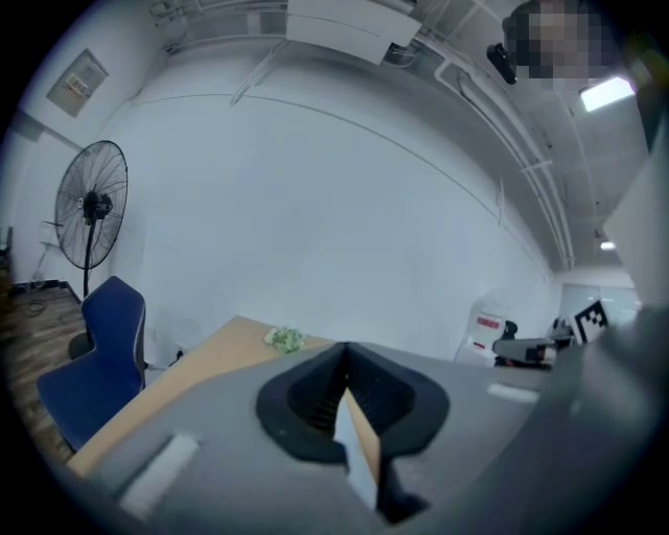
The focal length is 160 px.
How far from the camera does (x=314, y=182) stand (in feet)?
2.845

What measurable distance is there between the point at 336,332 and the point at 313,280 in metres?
0.340

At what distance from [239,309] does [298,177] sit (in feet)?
2.725

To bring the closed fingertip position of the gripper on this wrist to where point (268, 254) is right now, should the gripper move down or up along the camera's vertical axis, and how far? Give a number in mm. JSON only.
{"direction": "up", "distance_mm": 124}

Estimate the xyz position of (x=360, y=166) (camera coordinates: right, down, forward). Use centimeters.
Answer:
(14.0, -67.0, 93.9)

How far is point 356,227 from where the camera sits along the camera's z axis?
3.045 feet

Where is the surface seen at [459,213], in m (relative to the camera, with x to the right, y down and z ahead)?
(1.067, -0.478, 1.163)

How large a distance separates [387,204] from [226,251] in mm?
1017

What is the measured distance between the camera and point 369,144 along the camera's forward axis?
3.155 feet

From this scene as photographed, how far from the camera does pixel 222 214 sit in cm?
74.3

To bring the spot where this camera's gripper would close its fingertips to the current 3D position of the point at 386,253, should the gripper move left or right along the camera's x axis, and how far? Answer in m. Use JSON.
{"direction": "right", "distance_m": 0.291}

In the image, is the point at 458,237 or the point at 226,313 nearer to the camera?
the point at 226,313

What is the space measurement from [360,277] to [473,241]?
3.883 feet

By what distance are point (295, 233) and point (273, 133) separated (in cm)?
71.8

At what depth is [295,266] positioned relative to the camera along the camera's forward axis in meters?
0.842

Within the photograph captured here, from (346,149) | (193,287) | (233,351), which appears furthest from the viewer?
(346,149)

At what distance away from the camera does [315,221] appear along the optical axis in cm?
86.9

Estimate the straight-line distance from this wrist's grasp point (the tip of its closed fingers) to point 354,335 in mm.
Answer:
895

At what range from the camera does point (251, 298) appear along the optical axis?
0.783 metres

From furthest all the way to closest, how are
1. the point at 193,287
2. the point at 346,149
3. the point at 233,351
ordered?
1. the point at 346,149
2. the point at 193,287
3. the point at 233,351

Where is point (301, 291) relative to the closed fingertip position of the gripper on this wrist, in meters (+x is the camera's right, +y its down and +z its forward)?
(-0.214, 0.077, 0.739)

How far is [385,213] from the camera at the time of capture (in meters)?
0.976

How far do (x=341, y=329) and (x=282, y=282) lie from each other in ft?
1.431

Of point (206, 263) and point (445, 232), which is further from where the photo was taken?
point (445, 232)

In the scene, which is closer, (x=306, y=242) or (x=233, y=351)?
(x=233, y=351)

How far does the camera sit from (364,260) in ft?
3.075

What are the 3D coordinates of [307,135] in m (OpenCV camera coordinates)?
(-0.206, -0.877, 0.855)
